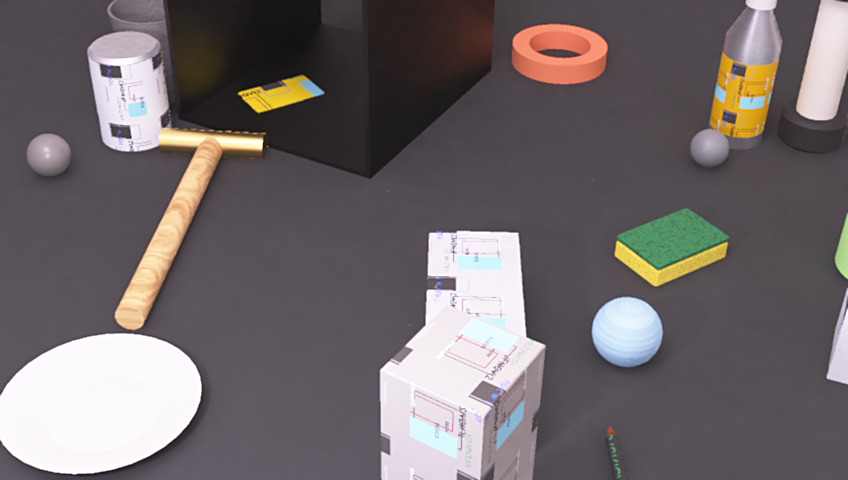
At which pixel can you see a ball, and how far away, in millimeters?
(709, 148), 1155 millimeters

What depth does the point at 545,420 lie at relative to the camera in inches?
34.24

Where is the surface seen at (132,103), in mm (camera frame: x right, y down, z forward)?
(-301, -141, 1151)

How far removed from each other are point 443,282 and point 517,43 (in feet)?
1.818

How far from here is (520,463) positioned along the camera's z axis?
66.1cm

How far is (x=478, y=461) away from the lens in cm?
60.2

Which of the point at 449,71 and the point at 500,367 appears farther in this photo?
the point at 449,71

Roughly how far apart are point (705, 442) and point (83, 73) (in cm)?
86.7

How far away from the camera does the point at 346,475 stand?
32.30 inches

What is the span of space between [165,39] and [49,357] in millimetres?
454

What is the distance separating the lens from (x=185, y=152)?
3.862 feet

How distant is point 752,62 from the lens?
1.152 metres

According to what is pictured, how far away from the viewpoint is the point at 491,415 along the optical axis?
590mm

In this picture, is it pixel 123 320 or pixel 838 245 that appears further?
pixel 838 245

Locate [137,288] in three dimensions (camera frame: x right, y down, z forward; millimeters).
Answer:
(-246, 42, 958)

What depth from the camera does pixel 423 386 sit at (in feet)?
1.965

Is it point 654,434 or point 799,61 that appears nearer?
point 654,434

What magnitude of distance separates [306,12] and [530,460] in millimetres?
872
